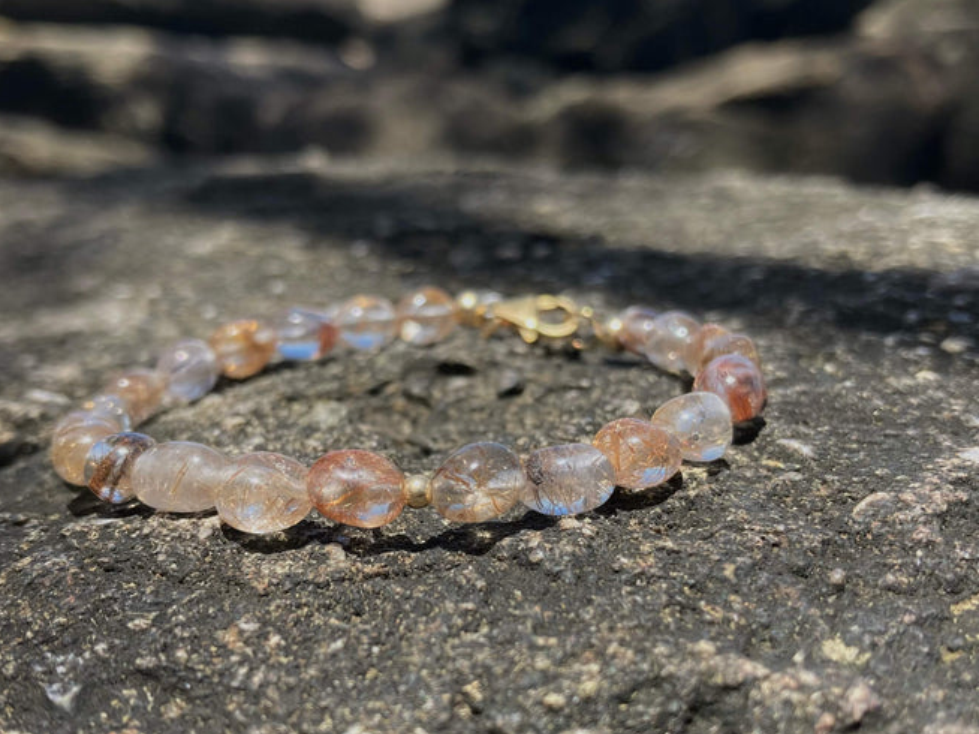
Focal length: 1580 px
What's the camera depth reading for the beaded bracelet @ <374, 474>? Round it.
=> 13 centimeters.
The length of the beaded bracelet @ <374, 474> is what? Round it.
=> 6 centimeters.
